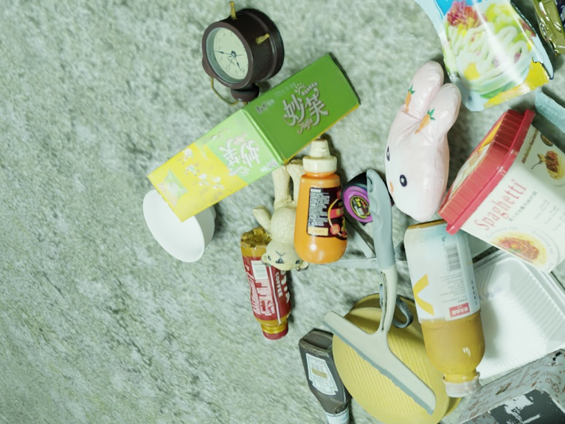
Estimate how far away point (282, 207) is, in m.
0.84
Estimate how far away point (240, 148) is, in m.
0.73
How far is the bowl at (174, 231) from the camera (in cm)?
99.4
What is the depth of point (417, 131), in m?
0.67
